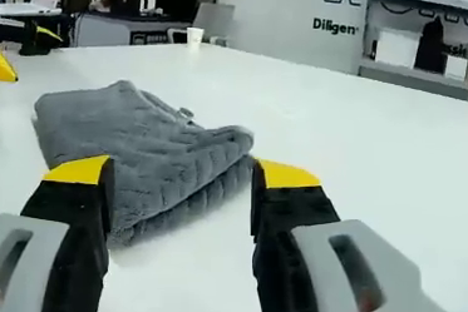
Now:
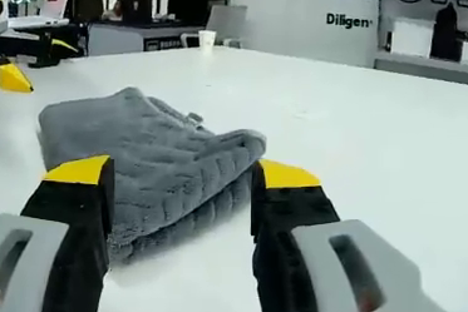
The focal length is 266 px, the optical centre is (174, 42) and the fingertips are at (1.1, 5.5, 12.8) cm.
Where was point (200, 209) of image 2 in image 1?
[193, 197]
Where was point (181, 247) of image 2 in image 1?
[177, 231]
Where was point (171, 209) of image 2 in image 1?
[168, 196]
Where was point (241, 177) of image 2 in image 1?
[230, 169]
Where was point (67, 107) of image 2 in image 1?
[61, 97]
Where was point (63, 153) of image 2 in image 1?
[60, 141]
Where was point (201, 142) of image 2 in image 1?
[193, 136]
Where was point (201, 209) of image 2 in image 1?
[194, 197]
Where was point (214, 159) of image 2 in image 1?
[207, 152]
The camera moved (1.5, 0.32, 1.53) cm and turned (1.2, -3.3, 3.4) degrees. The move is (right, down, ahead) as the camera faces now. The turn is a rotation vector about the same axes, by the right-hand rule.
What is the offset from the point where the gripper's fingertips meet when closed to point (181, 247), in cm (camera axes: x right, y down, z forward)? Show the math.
Same point in image 1: (177, 231)
Lens distortion: large, but it has little effect on this depth
With the camera's turn undone = (177, 231) rotated by (-1.2, 3.3, -3.4) degrees = (204, 239)
Parallax in x = 204 - 181 = 23 px
Pixels from centre = 204 - 174 = 30 px
Depth = (focal length × move right - pixels from centre × move ahead) / parallax = (266 × 1.5 - 30 × 1.53) / 23 = (399 - 45.9) / 23 = 353.1 / 23 = 15.4 cm
Right of the camera ≈ 0.5 cm
Down from the camera ≈ 15.3 cm
From the fingertips = (right, down, depth) - fingertips = (0.5, 15.3, 15.4) - (1.1, 5.5, 12.8) = (-0.6, 9.8, 2.6) cm
Between the fingers? no
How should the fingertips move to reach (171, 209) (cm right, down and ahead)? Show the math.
Same point in image 1: (168, 196)
Lens distortion: too large to triangulate
Estimated depth ≈ 15.5 cm
Right of the camera ≈ -0.2 cm
Down from the camera ≈ 11.4 cm
From the fingertips = (right, down, depth) - fingertips = (-0.2, 11.4, 15.5) - (1.1, 5.5, 12.8) = (-1.3, 5.9, 2.7) cm
Between the fingers? no
